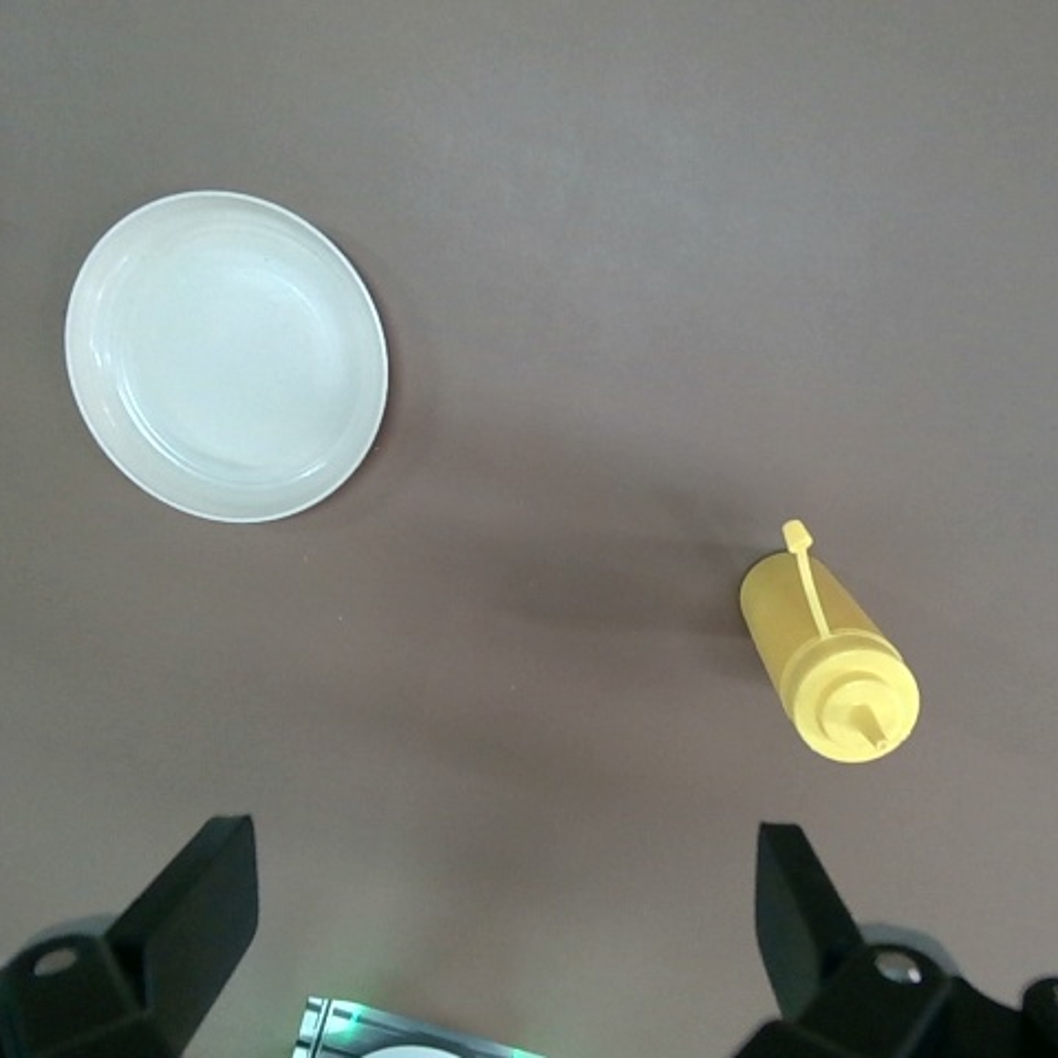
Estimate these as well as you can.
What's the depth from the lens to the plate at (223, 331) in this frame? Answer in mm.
530 mm.
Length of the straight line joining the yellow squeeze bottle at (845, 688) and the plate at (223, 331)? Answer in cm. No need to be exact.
42 cm.
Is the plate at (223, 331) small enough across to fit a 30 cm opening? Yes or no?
Yes.
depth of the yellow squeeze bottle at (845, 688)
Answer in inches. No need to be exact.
16 in.
